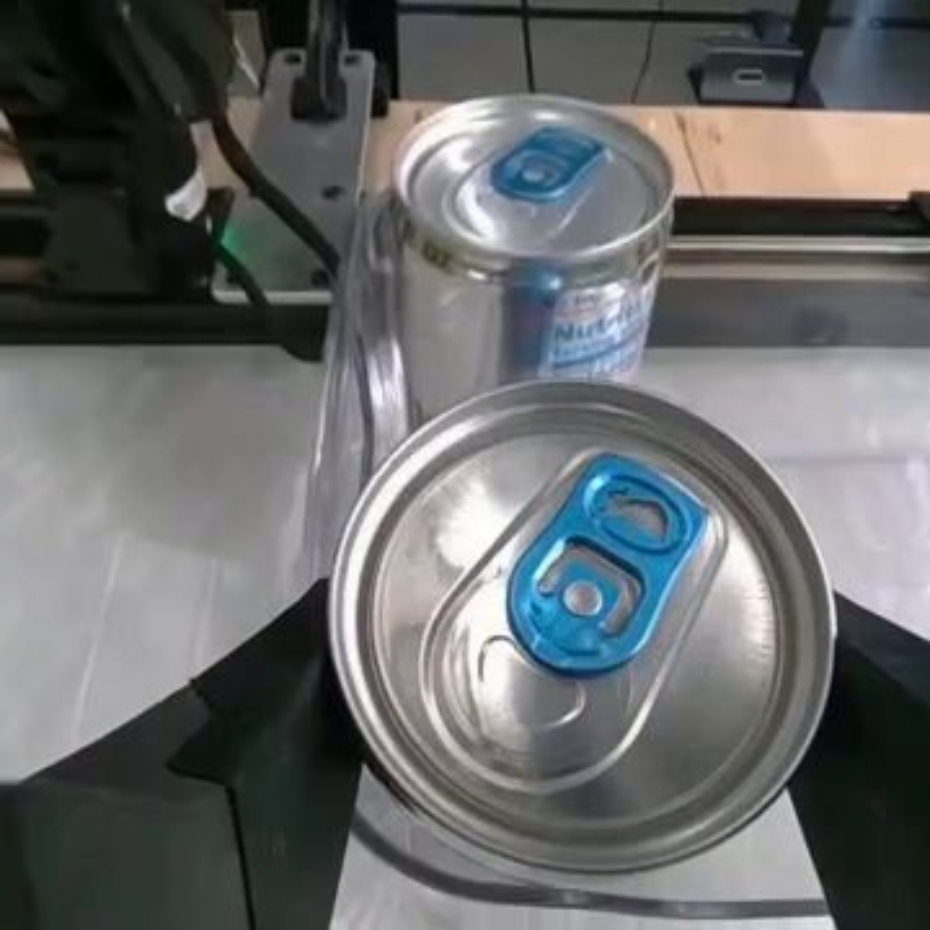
Verify: width of the can at (585,605) > 10 centimeters? Reply YES or NO.
Answer:
NO.
the depth at the can at (585,605)? Tell me briefly.
Answer:
The depth is 9.0 centimeters.
